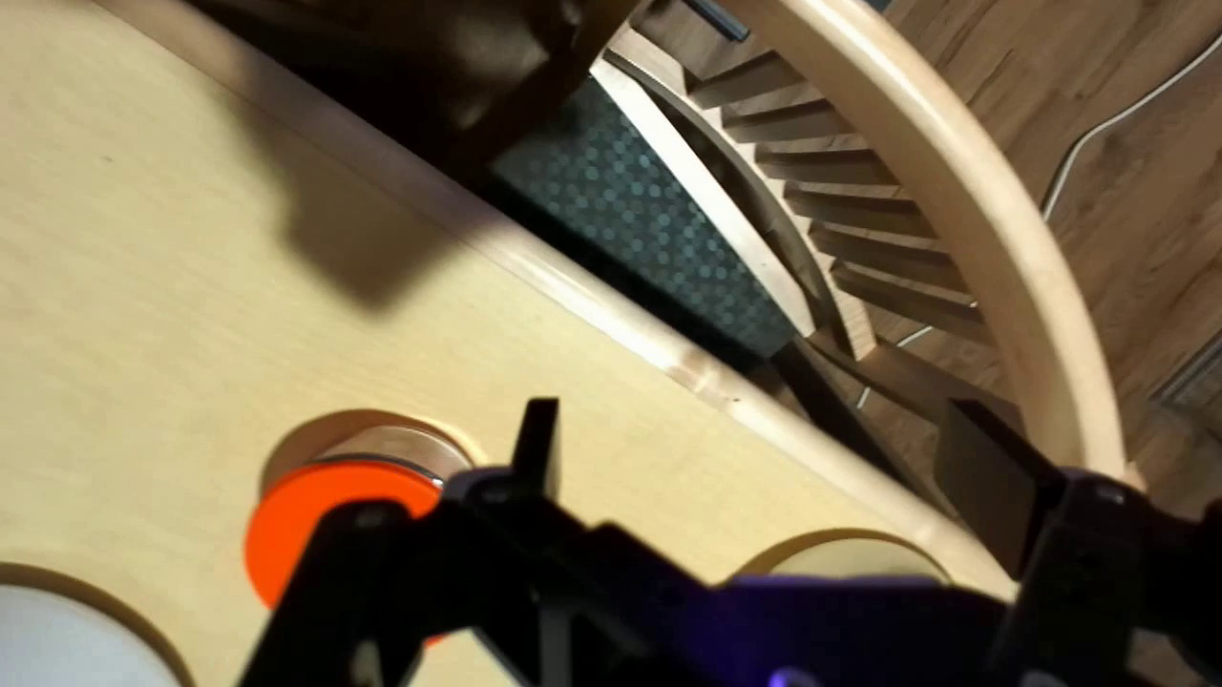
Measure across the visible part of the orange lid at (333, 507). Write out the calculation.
Real size ≈ 11.9 cm
Opposite edges: (245, 562), (401, 466)
Size in pixels = sqrt((401 - 245)^2 + (562 - 466)^2) = 183 px
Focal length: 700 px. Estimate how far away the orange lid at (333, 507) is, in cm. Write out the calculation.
Depth = focal length * real size / size in pixels = 700 * 11.9 / 183 = 45.5 cm
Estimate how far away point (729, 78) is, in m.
0.54
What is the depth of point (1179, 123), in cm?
126.7
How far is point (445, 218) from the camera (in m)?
0.47
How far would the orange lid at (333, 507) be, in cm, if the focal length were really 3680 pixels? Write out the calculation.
Depth = focal length * real size / size in pixels = 3680 * 11.9 / 183 = 239.3 cm
